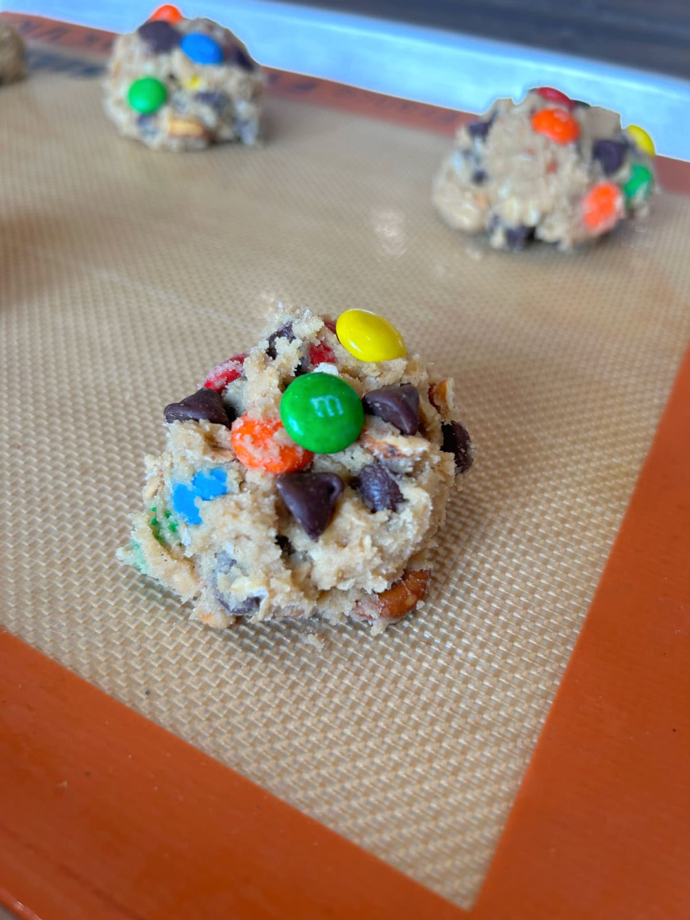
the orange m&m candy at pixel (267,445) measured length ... 13 millimetres
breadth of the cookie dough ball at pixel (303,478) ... 54 millimetres
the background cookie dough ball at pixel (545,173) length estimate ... 55 millimetres
